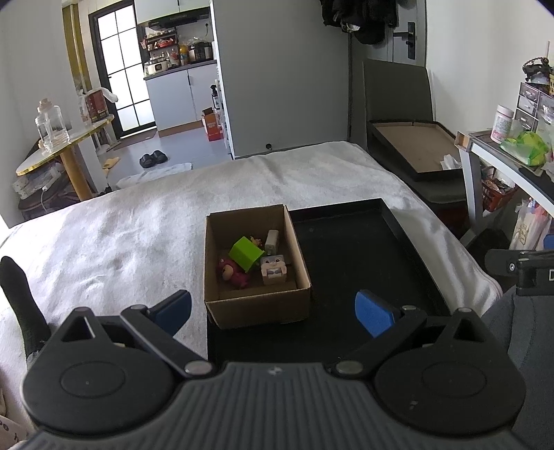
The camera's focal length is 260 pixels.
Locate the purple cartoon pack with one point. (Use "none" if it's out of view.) none
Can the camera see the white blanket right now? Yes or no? yes
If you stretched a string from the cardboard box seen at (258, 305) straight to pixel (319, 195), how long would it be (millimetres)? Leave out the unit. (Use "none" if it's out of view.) 401
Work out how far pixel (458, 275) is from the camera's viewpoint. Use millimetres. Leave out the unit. 400
